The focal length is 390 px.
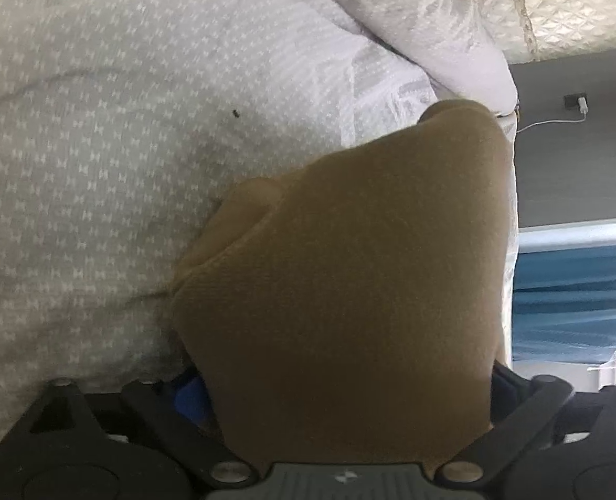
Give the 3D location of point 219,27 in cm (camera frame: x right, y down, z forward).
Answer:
(-4.3, -10.3, 15.9)

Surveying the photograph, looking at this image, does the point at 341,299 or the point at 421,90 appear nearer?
the point at 341,299

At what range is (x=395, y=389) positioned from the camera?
0.10 metres

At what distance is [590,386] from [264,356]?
245.7 cm

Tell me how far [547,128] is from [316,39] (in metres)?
1.38

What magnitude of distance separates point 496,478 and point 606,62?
4.367ft

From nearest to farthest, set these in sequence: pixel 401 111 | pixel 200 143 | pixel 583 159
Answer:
pixel 200 143 → pixel 401 111 → pixel 583 159

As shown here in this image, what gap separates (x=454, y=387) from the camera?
0.10m

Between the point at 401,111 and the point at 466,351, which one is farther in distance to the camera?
the point at 401,111

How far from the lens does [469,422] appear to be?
9.4 cm

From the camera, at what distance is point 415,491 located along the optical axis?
0.177 ft

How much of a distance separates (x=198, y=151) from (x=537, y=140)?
4.838 feet

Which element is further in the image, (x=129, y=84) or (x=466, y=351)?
(x=129, y=84)

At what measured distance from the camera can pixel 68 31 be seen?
105mm

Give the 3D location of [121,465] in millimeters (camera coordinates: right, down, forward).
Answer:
(-35, 39, 59)

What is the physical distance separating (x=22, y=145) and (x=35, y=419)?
0.08 m

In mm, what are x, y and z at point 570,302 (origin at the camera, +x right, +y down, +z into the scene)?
(1448, 283, 1827)

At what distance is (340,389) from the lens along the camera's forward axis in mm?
102

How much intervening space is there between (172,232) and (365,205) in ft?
0.27

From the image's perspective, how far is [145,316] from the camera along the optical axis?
0.441 ft

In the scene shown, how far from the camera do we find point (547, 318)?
1.88 meters

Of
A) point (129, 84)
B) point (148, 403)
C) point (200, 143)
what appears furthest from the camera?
point (200, 143)

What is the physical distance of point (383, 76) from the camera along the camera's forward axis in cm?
32.1
